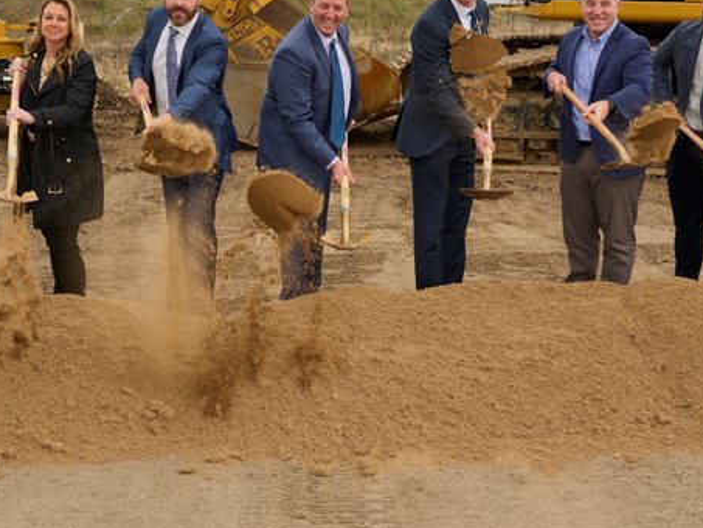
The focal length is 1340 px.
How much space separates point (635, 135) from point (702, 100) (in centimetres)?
57

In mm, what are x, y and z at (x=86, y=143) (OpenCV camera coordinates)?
(-1242, -561, 6189)

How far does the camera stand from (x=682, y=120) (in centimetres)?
613

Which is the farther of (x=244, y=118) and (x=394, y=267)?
(x=244, y=118)

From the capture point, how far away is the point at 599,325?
5758mm

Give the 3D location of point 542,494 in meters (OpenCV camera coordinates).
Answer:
(0.64, 0.77, 4.67)

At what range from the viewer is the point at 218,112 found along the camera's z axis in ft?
20.0

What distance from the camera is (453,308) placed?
228 inches

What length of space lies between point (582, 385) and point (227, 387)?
1410 millimetres

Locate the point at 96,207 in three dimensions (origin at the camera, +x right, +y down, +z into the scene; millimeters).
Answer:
(-1200, -265, 6257)

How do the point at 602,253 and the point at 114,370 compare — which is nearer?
the point at 114,370

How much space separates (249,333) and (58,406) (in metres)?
0.79

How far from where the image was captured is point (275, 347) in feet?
17.6

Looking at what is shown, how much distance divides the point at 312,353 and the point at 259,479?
2.42ft

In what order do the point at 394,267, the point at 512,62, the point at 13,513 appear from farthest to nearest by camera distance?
the point at 512,62 > the point at 394,267 > the point at 13,513

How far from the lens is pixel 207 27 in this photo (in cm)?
605

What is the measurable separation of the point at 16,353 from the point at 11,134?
94 cm

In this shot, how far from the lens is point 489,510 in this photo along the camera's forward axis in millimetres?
4515

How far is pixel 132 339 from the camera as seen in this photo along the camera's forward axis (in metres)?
5.58

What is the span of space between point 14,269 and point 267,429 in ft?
4.01

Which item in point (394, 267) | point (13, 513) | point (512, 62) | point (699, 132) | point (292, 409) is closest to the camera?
point (13, 513)

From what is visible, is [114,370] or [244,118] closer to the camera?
[114,370]

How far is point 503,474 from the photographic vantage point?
4.85 m
